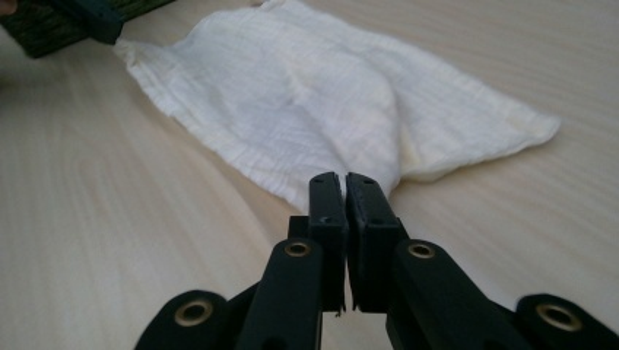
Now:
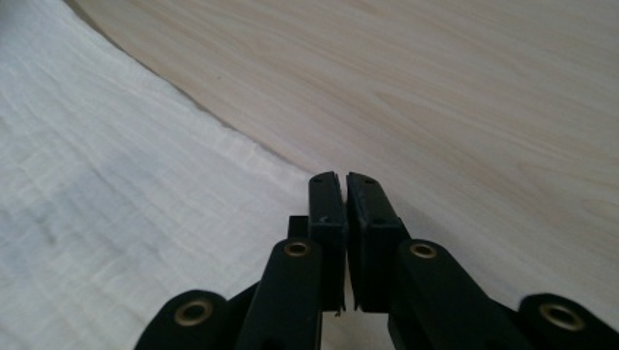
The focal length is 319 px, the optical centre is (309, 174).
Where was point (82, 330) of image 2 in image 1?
[423, 130]
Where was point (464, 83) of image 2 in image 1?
out of view
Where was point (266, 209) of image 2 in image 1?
[521, 91]
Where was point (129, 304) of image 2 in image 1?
[447, 122]
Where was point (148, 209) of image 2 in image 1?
[442, 85]
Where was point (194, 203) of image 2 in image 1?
[472, 85]
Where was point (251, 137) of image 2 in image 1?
[498, 59]
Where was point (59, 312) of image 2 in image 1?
[405, 122]
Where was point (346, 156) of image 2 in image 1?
[568, 72]
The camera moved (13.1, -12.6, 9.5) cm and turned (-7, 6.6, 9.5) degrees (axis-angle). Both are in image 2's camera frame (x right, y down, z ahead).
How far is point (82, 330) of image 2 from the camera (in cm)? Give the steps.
Same point in image 1: (423, 130)
Lens distortion: small
With the camera's turn undone = (423, 130) rotated by (7, -6.6, -9.5) degrees = (374, 76)
Parallax in x = 374 - 82 = 292 px
Pixels from centre = 374 - 309 = 65 px
Depth = (focal length · move right - pixels from centre · move ahead) / parallax = (319 · 13.1 - 65 · 9.5) / 292 = (4178.9 - 617.5) / 292 = 3561.4 / 292 = 12.2 cm
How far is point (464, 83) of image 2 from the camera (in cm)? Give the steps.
Same point in image 1: out of view, so can't triangulate
Estimated depth ≈ 16.1 cm
